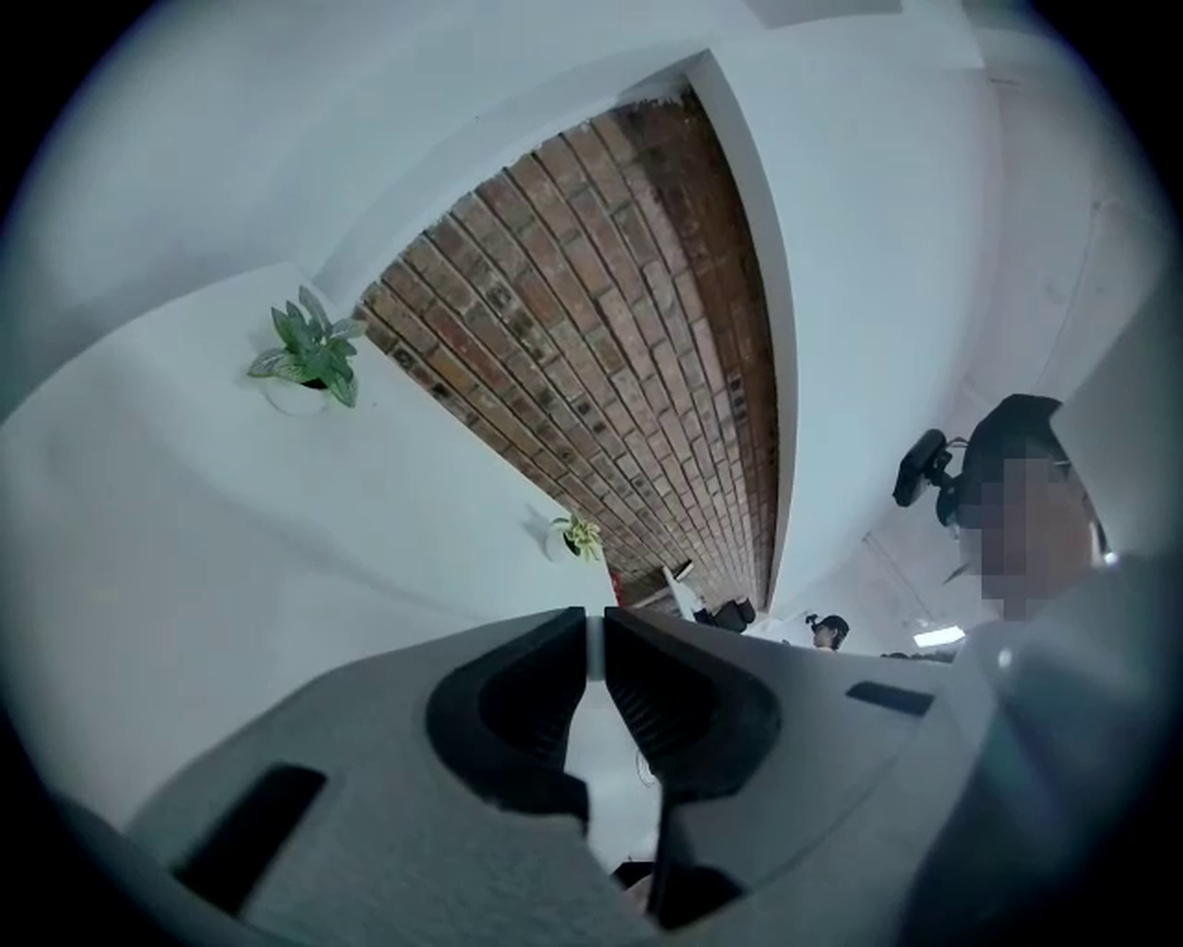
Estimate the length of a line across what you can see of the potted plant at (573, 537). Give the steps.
True span ≈ 8.2 cm
Edges: (548, 537), (599, 537)
Apparent span = 599 - 548 = 51 px
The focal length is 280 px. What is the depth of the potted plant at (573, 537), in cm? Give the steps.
Depth = focal length × true span / apparent span = 280 × 8.2 / 51 = 45.0 cm
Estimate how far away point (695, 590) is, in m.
2.005
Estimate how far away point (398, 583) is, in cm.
19.9
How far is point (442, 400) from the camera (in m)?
0.575
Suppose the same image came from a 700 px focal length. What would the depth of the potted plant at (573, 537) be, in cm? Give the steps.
Depth = focal length × true span / apparent span = 700 × 8.2 / 51 = 112.5 cm
